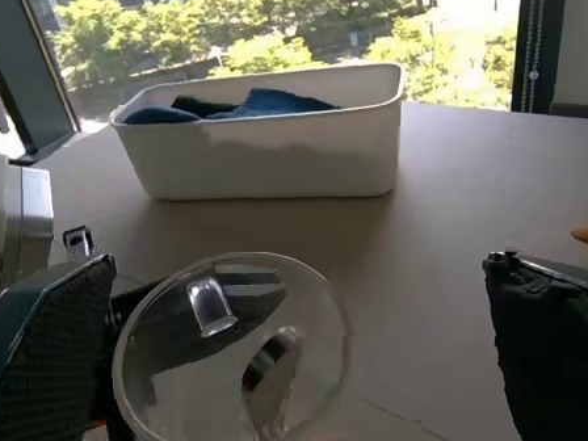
Is the distance from the camera to the spot at pixel <534, 11> smaller than the distance from the camera to the spot at pixel <374, 404>?
Options: Yes | No
-> No
What depth would a depth sensor at the camera report for the spot at pixel <534, 68>?
Options: 0.688 metres | 2.316 metres | 1.262 metres
-> 0.688 metres
If you stretched a string from the spot at pixel <526, 83> straight to the spot at pixel <374, 404>, how long would it be?
Options: 0.568 metres | 1.010 metres | 0.319 metres
-> 0.568 metres
Need depth of the spot at pixel <544, 248> from the camera.
Options: 0.223 metres | 0.370 metres | 0.613 metres | 1.017 metres
-> 0.370 metres
The spot at pixel <526, 83> is how far from the camera?
Options: 0.703 metres | 1.008 metres | 1.444 metres | 0.491 metres
-> 0.703 metres
Distance from camera: which is greater, the spot at pixel <200, 108> or the spot at pixel <532, 97>?
Options: the spot at pixel <532, 97> | the spot at pixel <200, 108>
-> the spot at pixel <532, 97>
